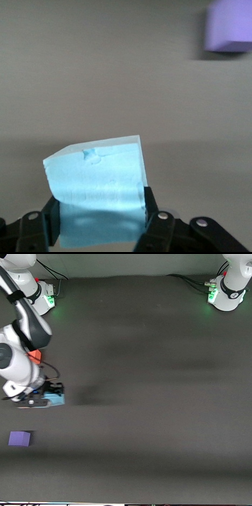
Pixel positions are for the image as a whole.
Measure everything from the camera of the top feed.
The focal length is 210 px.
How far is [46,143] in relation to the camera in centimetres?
31.5

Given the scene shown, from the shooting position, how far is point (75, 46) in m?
0.297

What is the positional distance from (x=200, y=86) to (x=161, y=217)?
0.242m

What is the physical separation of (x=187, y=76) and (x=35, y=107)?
0.230m

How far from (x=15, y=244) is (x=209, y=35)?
325 mm

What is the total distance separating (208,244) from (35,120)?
284mm

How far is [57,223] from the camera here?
131mm

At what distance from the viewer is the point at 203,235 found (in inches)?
3.88

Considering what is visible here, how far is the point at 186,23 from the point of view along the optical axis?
11.77 inches

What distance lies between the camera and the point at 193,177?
1.085 ft

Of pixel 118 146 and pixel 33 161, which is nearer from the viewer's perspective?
pixel 118 146

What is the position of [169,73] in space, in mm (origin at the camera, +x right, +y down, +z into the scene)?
(62, -76, 308)

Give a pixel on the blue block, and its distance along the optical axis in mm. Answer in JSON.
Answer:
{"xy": [99, 184], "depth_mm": 123}

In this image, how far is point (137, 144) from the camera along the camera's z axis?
127 millimetres

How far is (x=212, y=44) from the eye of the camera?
29.6 centimetres

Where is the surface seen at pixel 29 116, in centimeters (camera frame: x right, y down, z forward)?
(-14.7, -1.5, 30.9)

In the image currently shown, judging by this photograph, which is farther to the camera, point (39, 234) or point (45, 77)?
point (45, 77)

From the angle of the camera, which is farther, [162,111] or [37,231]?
[162,111]
